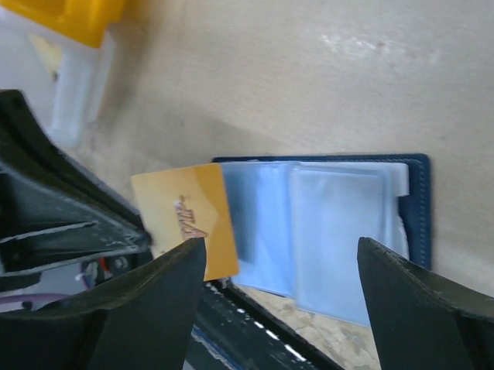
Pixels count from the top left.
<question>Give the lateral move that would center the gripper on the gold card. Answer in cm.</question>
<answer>Left 6.3cm</answer>
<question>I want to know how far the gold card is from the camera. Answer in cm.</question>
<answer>21.0cm</answer>
